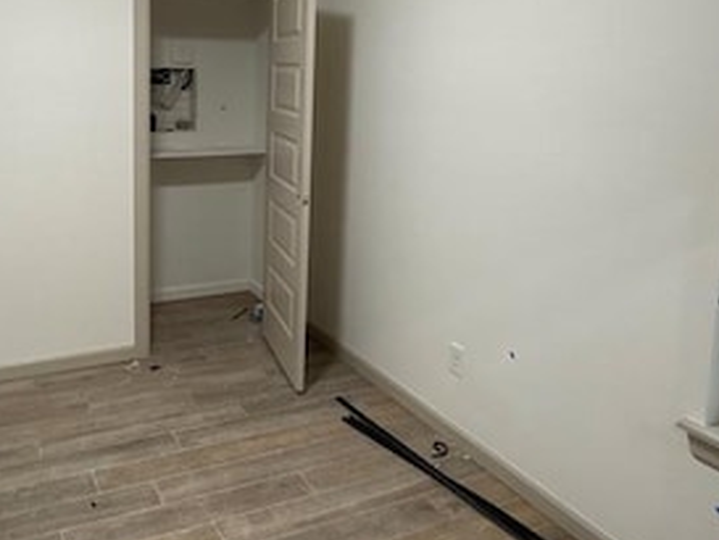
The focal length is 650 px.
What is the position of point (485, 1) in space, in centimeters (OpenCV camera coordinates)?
(45, -101, 240)

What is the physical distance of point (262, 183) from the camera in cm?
427

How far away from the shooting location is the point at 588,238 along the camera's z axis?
2.22m

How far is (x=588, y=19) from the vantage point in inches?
81.7

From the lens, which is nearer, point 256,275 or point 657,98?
point 657,98

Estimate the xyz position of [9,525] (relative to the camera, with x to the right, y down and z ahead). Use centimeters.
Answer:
(-117, 83, 217)

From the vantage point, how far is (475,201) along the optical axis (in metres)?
2.61

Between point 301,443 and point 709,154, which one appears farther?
point 301,443

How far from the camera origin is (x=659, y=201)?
2.01 meters

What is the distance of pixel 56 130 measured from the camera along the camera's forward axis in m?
2.82

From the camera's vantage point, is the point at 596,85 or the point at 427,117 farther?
the point at 427,117

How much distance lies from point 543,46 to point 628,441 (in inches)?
49.2

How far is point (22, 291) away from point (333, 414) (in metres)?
1.56

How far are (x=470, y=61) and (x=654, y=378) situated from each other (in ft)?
3.99

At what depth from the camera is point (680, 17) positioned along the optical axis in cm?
185

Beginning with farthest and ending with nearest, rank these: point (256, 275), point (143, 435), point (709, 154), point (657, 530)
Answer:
point (256, 275) → point (143, 435) → point (657, 530) → point (709, 154)

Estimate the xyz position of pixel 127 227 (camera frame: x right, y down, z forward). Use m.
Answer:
(-1.18, -0.22, 3.15)

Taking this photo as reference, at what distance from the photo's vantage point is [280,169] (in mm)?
3377

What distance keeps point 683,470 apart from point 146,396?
2077mm

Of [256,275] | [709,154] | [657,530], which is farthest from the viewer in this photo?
[256,275]

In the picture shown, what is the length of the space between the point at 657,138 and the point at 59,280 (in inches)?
101

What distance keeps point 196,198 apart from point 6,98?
162 centimetres

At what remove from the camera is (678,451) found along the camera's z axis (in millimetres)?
2126
